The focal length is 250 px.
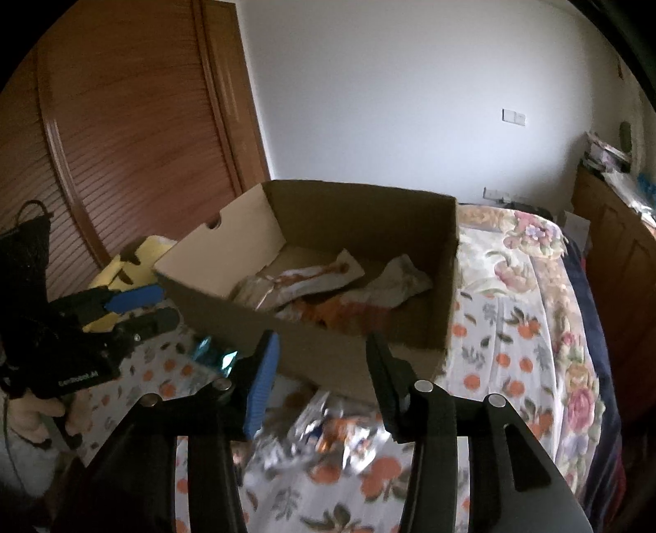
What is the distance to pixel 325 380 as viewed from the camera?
220 mm

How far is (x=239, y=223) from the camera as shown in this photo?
369 mm

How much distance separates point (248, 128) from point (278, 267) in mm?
1838

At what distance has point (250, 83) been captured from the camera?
5.450ft

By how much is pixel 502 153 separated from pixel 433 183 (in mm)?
599

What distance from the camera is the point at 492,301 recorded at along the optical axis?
30.4 cm

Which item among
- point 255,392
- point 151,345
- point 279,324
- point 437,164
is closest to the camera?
point 255,392

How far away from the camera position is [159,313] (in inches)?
6.20

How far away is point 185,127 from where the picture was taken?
767 mm

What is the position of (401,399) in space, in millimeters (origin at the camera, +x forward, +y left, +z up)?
(71, -24, -42)

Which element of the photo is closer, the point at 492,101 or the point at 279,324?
the point at 279,324

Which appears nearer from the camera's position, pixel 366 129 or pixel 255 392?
pixel 255 392

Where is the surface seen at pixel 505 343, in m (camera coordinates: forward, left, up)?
(0.250, -0.222, -0.094)

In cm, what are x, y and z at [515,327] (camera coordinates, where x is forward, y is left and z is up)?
(26.3, -25.1, -7.9)

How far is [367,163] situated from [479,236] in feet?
4.021

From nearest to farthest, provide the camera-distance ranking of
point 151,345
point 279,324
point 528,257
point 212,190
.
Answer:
point 279,324 → point 151,345 → point 528,257 → point 212,190

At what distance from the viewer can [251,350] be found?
249 millimetres

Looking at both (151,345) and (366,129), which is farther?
(366,129)

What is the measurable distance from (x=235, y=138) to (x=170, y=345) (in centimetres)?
102.4

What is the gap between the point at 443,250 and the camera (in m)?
0.312

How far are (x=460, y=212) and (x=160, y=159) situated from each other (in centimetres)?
120.3

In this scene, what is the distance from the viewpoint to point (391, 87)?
1.378 m

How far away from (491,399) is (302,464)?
201 mm
